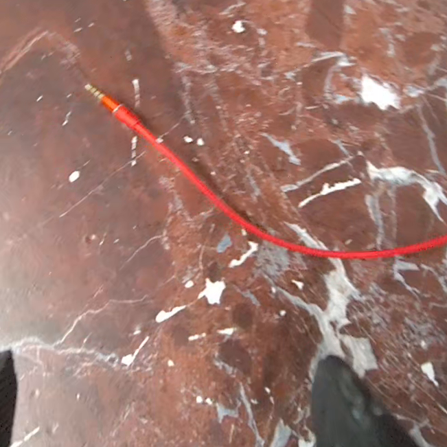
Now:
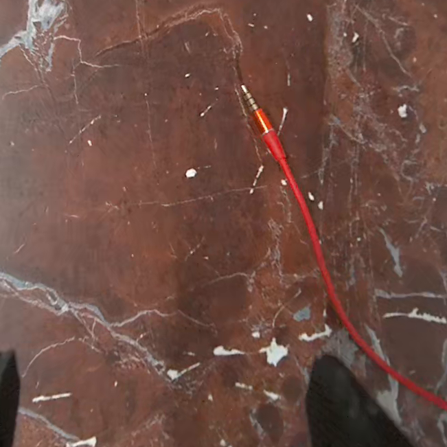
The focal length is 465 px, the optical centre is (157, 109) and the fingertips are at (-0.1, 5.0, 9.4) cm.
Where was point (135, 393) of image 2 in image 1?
[100, 396]
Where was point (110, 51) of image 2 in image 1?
out of view
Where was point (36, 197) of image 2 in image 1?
out of view
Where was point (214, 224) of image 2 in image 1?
[112, 208]
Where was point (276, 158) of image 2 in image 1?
[136, 126]
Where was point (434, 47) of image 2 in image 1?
out of view
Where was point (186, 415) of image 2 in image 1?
[154, 392]
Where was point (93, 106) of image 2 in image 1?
out of view
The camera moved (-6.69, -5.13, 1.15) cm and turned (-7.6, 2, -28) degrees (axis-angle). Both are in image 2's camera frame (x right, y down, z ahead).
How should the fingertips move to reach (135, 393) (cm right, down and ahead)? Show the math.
In image 1: (100, 396)
Lens distortion: small
Without the rotation = (100, 396) rotated by (7.6, -2, 28) degrees = (-19, 262)
Disparity in x = -19 - 135 = -154 px
Pixels from centre = -19 - 157 = -176 px
Depth = (focal length * move right - pixels from centre * move ahead) / disparity = (465 * (-6.69) - (-176) * 1.15) / (-154) = (-3110.85 - (-202.4)) / (-154) = -2908.45 / (-154) = 18.9 cm
Right of the camera ~ -0.9 cm
Down from the camera ~ 10.8 cm
Offset = (right, down, depth) - fingertips = (-0.9, 10.8, 18.9) - (-0.1, 5.0, 9.4) = (-0.8, 5.8, 9.5) cm
Would closing now pinch that exact spot? no
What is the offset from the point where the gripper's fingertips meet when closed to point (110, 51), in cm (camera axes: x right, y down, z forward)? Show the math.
In image 1: out of view, so can't triangulate
Depth ~ 22.3 cm
Right of the camera ~ -2.2 cm
Down from the camera ~ -2.6 cm
Offset = (right, down, depth) - fingertips = (-2.2, -2.6, 22.3) - (-0.1, 5.0, 9.4) = (-2.1, -7.6, 12.9) cm
Would closing now pinch that exact spot? no
